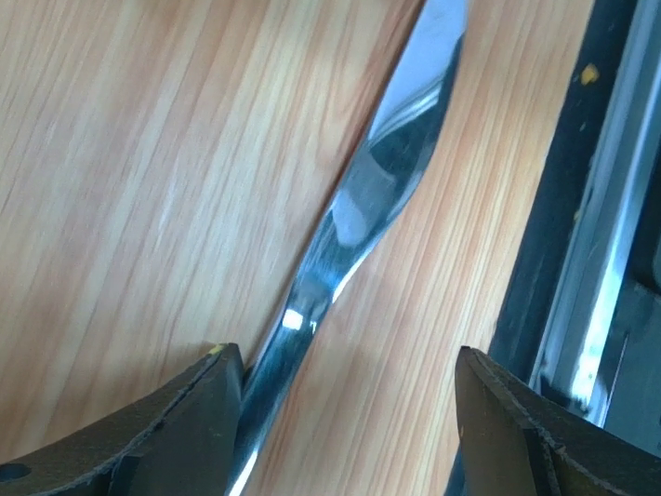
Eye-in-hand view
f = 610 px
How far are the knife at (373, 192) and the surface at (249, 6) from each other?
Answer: 5.8 cm.
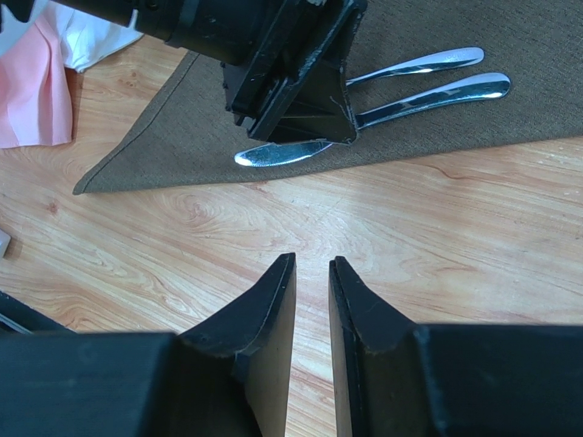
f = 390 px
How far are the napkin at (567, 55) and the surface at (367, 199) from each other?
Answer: 16.8 cm.
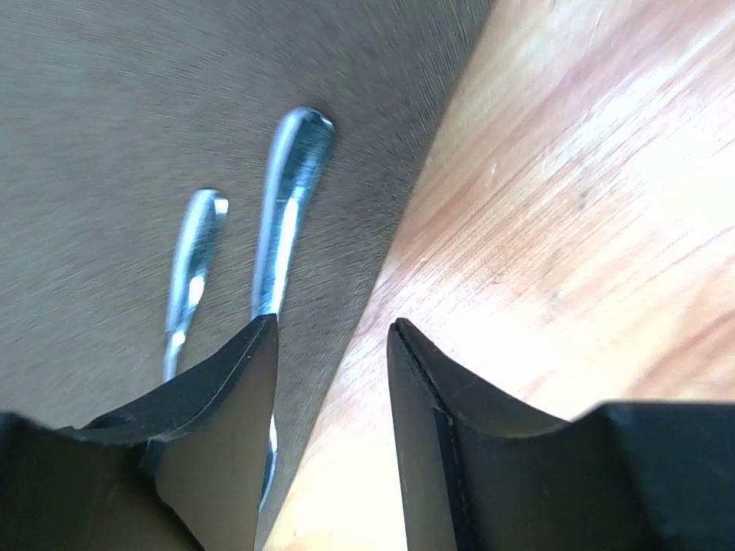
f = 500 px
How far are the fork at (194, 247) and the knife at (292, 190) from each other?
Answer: 5.0 cm.
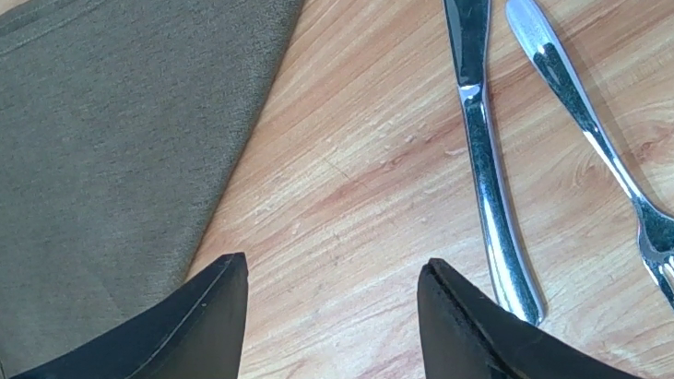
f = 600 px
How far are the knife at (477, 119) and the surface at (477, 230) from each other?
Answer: 5.3 cm.
